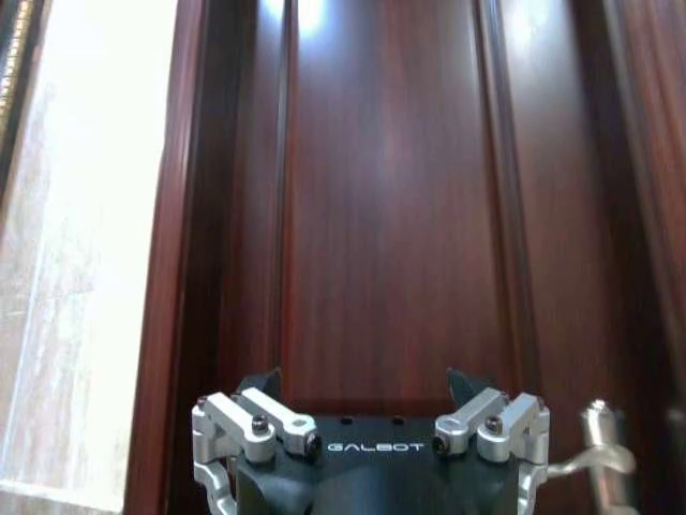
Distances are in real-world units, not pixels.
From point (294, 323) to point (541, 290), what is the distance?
0.398m

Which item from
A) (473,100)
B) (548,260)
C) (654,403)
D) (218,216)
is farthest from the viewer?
(218,216)

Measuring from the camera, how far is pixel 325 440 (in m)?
0.123

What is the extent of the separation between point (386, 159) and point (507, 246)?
0.233 m

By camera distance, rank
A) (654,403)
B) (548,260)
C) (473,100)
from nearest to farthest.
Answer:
(654,403), (548,260), (473,100)

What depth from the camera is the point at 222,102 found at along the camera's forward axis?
2.450 feet

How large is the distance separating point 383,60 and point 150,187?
1.666 ft

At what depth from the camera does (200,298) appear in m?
0.641

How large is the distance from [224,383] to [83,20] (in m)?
0.878

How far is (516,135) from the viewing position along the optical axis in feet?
1.792

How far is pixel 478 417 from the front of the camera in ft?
0.436

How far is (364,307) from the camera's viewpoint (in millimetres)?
584

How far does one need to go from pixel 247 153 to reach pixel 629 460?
0.738 meters

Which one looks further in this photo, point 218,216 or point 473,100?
point 218,216

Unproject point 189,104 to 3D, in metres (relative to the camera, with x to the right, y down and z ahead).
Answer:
(-0.316, -0.231, 0.679)

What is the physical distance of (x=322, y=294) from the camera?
24.35 inches

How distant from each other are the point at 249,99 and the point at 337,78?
21.7 cm

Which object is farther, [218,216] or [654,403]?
[218,216]

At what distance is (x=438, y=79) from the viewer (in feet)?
2.029

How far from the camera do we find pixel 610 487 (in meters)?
0.410

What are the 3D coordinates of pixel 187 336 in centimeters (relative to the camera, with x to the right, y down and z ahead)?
(-28.6, 9.8, 60.7)

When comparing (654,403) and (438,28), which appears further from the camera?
(438,28)

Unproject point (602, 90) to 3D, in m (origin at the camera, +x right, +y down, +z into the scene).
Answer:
(0.348, -0.177, 0.480)
